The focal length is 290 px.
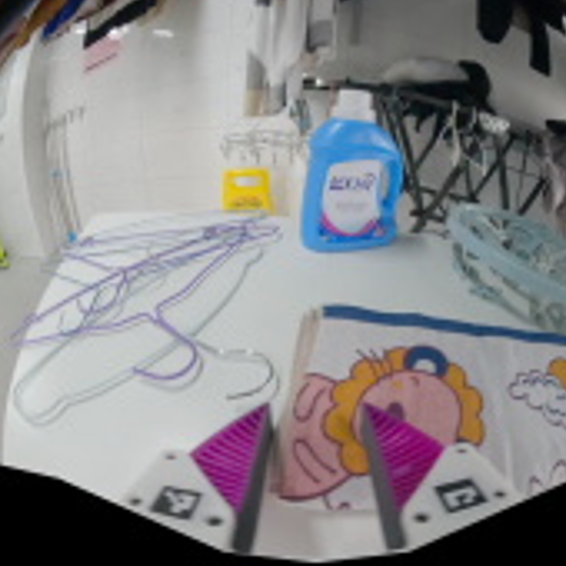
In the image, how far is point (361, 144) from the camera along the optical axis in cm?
33.7

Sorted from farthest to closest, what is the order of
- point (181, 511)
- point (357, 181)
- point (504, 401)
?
point (357, 181)
point (504, 401)
point (181, 511)

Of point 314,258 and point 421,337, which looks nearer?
point 421,337

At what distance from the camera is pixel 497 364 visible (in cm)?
21.8

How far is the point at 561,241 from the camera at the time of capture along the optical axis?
0.360 metres

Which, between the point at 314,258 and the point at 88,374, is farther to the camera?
the point at 314,258

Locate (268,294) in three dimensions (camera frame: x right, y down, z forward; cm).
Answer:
(-1.7, 1.3, 32.8)

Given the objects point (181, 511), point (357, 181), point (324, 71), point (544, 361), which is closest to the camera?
point (181, 511)

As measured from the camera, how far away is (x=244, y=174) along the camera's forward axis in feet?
4.401

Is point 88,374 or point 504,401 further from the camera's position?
point 88,374

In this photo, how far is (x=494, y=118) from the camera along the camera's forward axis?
667 millimetres

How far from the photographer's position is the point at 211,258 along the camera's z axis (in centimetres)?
39.8

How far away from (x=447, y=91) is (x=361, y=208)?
3.009 ft

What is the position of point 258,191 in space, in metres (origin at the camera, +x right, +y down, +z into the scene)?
(-0.129, -0.449, 1.382)

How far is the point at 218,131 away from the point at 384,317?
151.1 centimetres

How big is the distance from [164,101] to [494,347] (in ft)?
5.916

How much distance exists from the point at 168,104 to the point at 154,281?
1508 millimetres

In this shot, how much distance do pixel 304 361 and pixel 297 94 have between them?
2.581ft

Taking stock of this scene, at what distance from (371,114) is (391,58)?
1.184m

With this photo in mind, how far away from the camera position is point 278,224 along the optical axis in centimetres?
49.1

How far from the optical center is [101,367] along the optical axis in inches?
9.02

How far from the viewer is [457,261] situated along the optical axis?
0.381 meters

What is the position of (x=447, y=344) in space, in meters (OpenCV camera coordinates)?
(0.160, 0.059, 0.248)
